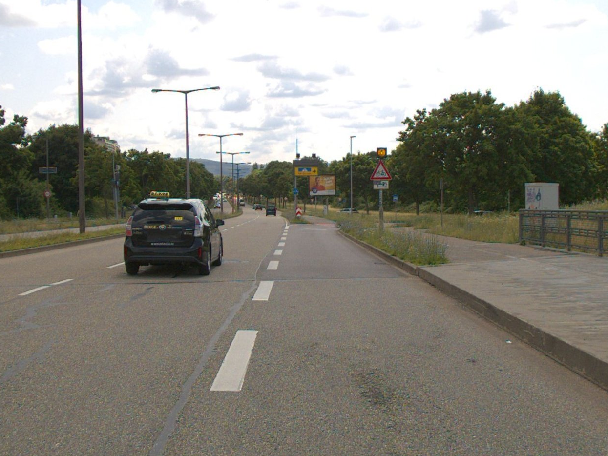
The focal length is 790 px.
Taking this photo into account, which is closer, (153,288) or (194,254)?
(153,288)

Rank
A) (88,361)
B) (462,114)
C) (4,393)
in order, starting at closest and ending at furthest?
1. (4,393)
2. (88,361)
3. (462,114)

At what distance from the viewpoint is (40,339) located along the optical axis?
8.61 metres

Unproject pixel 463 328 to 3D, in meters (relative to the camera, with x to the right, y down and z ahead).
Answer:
(1.97, 1.18, 9.84)

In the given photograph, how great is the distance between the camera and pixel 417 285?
49.0 ft

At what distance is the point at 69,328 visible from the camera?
926 cm

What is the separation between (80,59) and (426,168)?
49.2m

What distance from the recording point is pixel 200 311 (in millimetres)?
10805

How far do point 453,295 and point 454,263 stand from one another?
13.3ft

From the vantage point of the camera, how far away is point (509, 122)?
248ft

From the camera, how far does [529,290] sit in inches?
481

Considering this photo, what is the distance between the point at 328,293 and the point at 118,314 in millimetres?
4137

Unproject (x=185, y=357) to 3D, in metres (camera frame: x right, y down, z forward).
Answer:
(-1.16, 1.21, 7.76)

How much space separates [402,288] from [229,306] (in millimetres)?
4099

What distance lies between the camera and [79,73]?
3133cm

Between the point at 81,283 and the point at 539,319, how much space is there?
334 inches

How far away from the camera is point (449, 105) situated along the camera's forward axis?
75.5m

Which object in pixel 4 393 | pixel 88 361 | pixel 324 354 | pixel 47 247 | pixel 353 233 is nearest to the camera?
pixel 4 393

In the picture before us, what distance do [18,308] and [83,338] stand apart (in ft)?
8.46

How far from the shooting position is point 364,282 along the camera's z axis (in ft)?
50.8

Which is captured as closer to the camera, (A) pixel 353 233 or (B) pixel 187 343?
(B) pixel 187 343

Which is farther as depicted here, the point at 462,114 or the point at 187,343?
the point at 462,114

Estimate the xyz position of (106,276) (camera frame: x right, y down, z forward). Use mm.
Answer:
(-3970, 930, 15831)
